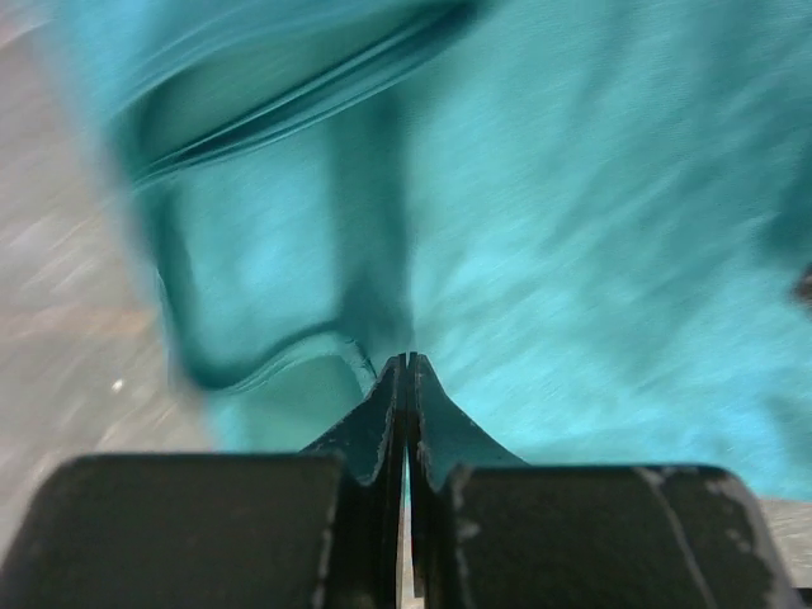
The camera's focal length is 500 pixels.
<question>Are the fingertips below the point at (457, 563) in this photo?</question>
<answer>no</answer>
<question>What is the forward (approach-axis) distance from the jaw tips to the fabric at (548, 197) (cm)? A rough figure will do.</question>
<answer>4 cm</answer>
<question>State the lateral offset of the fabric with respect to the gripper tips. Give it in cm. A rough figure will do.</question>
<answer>4 cm right</answer>
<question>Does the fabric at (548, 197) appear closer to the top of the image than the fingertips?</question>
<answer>yes</answer>
